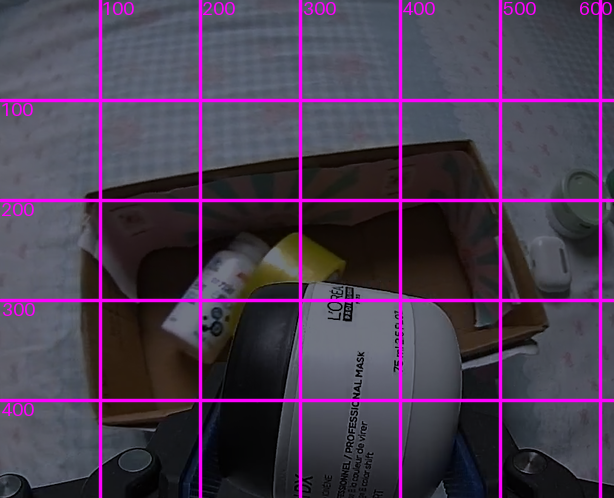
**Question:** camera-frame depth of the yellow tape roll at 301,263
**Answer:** 324 mm

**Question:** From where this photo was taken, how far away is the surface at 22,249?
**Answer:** 416 mm

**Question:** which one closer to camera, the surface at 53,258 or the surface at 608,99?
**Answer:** the surface at 53,258

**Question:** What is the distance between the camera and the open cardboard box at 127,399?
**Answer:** 305 mm

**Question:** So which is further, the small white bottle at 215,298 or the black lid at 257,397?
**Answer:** the small white bottle

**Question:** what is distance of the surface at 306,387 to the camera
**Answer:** 88 mm

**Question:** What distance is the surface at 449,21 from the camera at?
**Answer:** 578 mm

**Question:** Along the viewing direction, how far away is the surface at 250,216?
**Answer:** 401 mm

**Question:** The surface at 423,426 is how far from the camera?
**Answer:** 87 mm

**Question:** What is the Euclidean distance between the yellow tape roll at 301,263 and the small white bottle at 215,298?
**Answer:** 76 mm

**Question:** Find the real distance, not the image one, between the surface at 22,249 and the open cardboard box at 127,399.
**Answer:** 232 mm

